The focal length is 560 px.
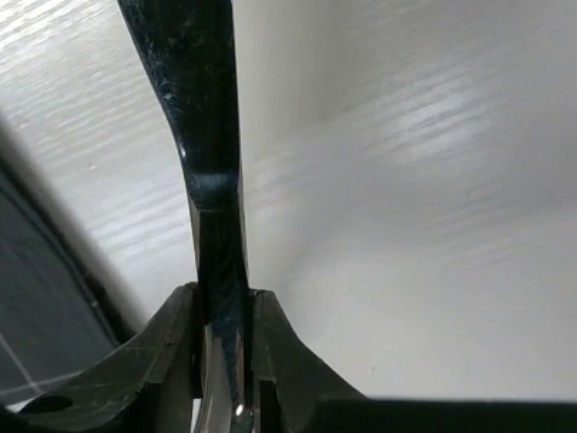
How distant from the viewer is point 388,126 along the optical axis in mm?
175

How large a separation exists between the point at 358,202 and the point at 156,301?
3.25 inches

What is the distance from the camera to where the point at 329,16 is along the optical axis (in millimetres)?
157

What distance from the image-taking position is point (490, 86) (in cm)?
17.0

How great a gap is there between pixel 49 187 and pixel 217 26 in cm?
10.9

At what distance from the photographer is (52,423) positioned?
0.195 ft

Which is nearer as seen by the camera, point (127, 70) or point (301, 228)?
point (127, 70)

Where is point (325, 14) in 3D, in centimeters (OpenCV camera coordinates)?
(1.0, -5.6, 15.6)

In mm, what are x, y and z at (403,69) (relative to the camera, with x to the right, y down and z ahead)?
(33, -43, 166)

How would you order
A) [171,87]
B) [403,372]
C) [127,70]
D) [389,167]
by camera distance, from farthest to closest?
[403,372] → [389,167] → [127,70] → [171,87]

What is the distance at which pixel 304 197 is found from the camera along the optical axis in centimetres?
18.6

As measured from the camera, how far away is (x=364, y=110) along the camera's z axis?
17.2 centimetres

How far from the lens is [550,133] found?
0.589 ft

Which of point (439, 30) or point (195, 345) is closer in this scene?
point (195, 345)

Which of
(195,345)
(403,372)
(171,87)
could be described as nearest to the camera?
(171,87)

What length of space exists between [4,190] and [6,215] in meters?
0.010

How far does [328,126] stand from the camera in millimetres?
173

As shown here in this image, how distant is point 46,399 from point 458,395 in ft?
0.672

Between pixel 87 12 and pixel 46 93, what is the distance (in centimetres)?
2.8

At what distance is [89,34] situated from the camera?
154 mm

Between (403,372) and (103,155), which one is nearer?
(103,155)

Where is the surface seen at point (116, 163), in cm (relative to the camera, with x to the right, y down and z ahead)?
(-5.5, -1.7, 17.5)

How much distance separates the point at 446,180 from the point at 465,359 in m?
0.085
